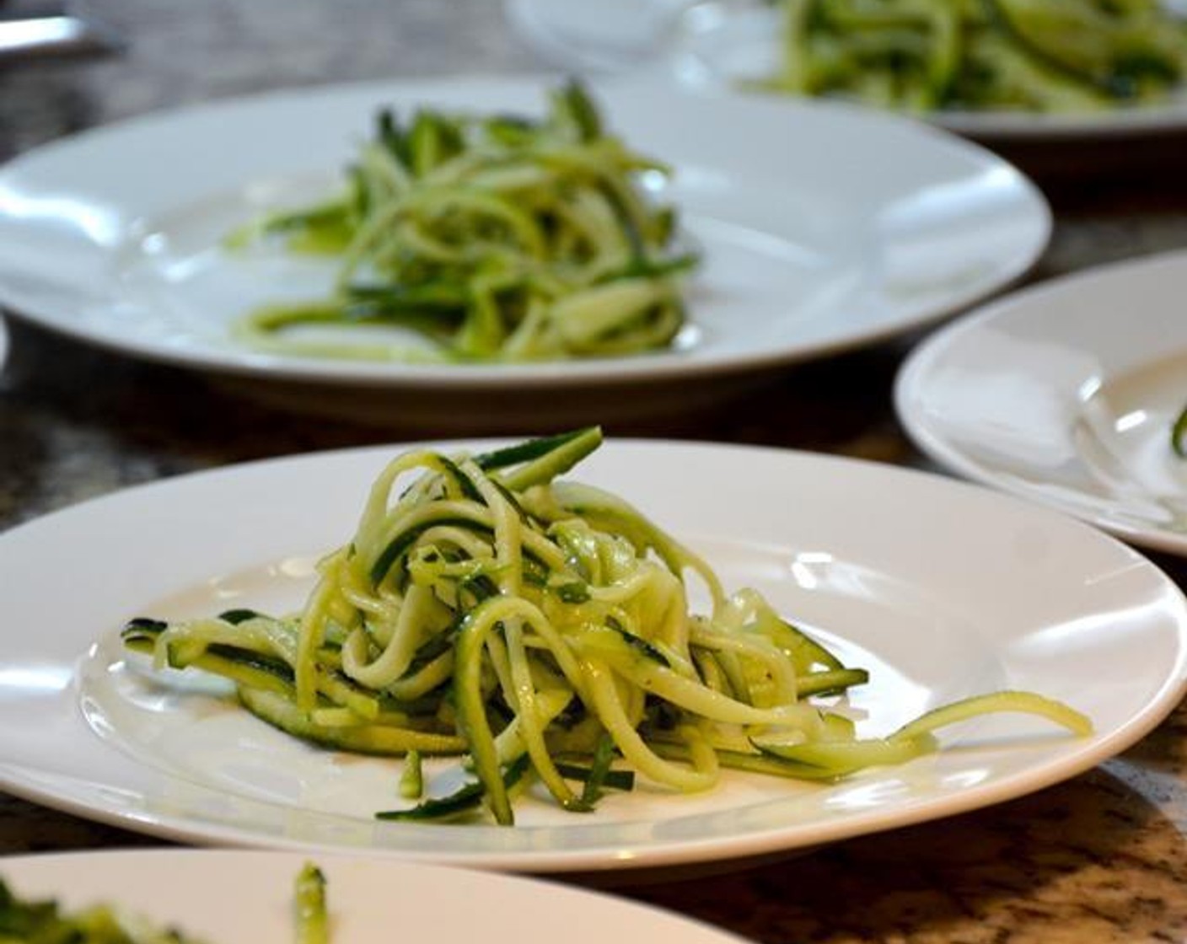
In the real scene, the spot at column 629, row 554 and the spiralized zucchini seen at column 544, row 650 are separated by 3.2 centimeters, point to point.
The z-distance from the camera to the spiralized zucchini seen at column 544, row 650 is 78.6 centimeters.
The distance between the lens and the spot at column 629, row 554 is 80.4 centimeters.
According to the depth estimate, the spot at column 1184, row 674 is 76.5 centimeters from the camera.
